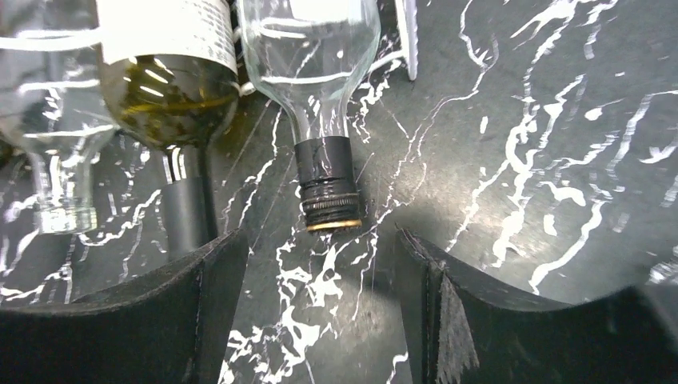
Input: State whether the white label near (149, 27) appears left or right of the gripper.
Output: Left
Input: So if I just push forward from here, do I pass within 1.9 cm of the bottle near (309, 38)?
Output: No
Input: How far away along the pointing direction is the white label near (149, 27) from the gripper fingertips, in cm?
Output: 9.0 cm
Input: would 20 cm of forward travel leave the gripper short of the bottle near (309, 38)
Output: No
